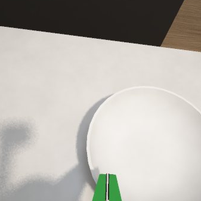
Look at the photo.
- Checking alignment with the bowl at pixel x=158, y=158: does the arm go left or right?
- Right.
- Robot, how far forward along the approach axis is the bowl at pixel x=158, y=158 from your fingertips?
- 7.8 centimetres.
